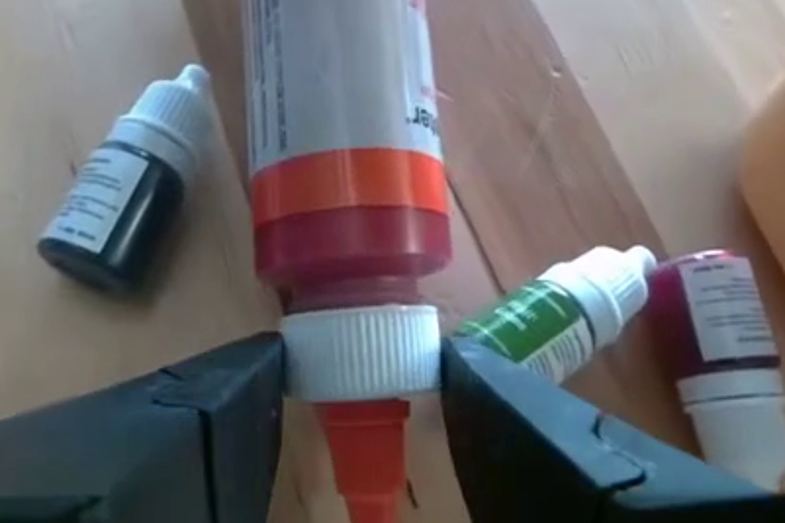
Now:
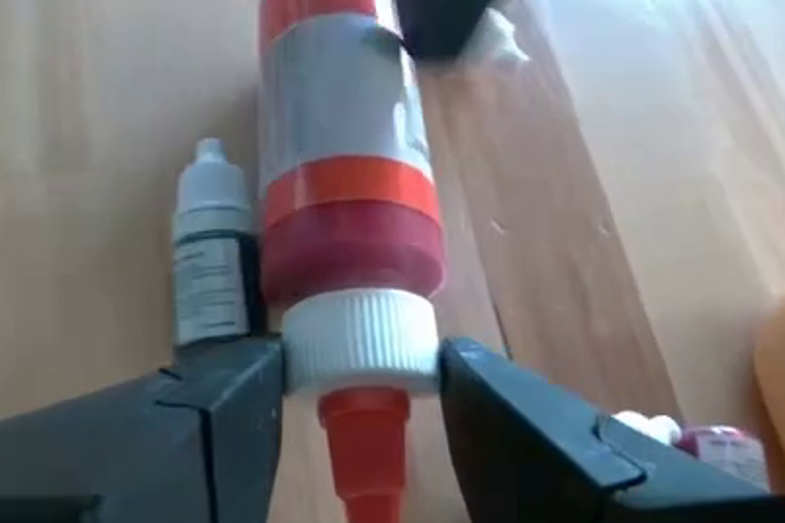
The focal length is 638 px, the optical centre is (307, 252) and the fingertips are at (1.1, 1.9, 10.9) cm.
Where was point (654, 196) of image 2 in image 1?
[606, 25]
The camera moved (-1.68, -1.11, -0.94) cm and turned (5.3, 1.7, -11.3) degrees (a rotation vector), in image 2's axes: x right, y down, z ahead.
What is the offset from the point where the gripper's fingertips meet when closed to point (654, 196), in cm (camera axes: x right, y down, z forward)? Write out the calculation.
Same point in image 1: (606, 25)
Lens distortion: small
Without the rotation = (606, 25) rotated by (-5.3, -1.7, 11.3) degrees = (608, 150)
Parallax in x = 608 − 654 = -46 px
Pixels from centre = 608 − 307 = 301 px
Depth = (focal length × move right − pixels from centre × move ahead) / parallax = (638 × (-1.68) − 301 × (-0.94)) / (-46) = (-1071.84 − (-282.94)) / (-46) = -788.9 / (-46) = 17.1 cm
Right of the camera = (x − centre x) × depth / focal length = (654 − 307) × 17.1 / 638 = 9.3 cm
Down from the camera = (y − centre y) × depth / focal length = (196 − 252) × 17.1 / 638 = -1.5 cm
From the fingertips = (right, down, depth) − fingertips = (9.3, -1.5, 17.1) − (1.1, 1.9, 10.9) = (8.2, -3.4, 6.2) cm
Between the fingers? no
